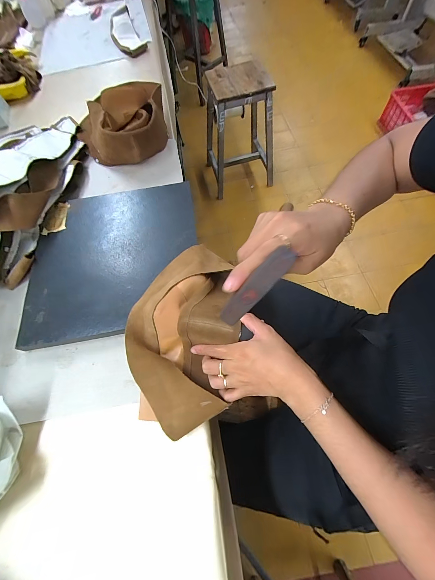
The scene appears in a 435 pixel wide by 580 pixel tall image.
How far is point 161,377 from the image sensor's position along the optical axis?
33.9 cm

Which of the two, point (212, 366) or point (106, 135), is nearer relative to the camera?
point (212, 366)

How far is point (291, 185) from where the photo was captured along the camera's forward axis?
1500 mm

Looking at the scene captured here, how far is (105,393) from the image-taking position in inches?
14.17

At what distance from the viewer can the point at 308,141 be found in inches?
67.67

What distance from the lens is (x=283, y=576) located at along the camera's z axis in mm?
784

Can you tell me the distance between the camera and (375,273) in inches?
46.37

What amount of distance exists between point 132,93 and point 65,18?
831mm

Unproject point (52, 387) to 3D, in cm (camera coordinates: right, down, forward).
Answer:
(-24.9, 14.7, 36.7)

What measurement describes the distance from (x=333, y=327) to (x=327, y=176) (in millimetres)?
1467

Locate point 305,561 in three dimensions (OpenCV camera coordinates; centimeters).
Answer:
(29.3, 90.4, 81.1)

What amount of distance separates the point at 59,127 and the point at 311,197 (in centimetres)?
127.0

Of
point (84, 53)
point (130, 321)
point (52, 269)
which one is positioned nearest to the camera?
point (130, 321)

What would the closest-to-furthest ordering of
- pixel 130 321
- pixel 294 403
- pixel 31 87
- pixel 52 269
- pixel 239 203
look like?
pixel 294 403 < pixel 130 321 < pixel 52 269 < pixel 31 87 < pixel 239 203

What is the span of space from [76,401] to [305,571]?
995 mm

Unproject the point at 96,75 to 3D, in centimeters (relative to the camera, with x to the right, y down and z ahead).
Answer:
(-38.9, -69.2, 78.4)

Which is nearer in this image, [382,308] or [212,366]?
[212,366]

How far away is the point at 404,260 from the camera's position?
117.5cm

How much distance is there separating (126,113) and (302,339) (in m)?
0.648

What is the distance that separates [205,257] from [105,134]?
1.096 ft

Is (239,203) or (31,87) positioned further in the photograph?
(239,203)

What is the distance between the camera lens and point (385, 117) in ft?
5.163

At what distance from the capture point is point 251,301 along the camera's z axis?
0.641 feet
